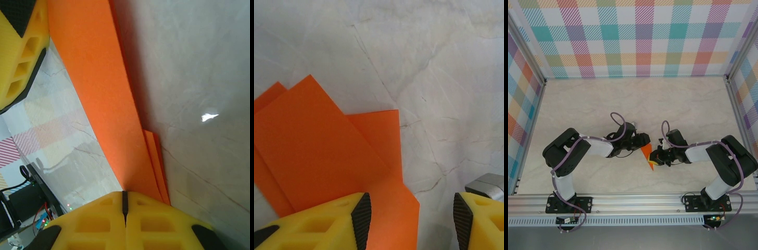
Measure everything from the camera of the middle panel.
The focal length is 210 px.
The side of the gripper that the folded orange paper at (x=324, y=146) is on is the left.
